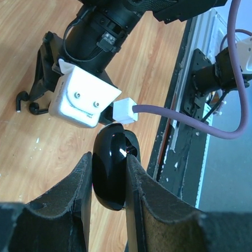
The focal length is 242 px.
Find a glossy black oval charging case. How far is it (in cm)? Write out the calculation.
Pixel: (110, 168)
Endpoints: (116, 123), (116, 210)
Apparent span = 210 - 123 = 87 px
Real span ≈ 5.1 cm
Distance from the camera = focal length · real span / apparent span = 242 · 5.1 / 87 = 14.2 cm
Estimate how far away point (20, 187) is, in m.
0.328
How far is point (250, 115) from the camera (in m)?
0.751
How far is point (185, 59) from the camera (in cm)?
60.7
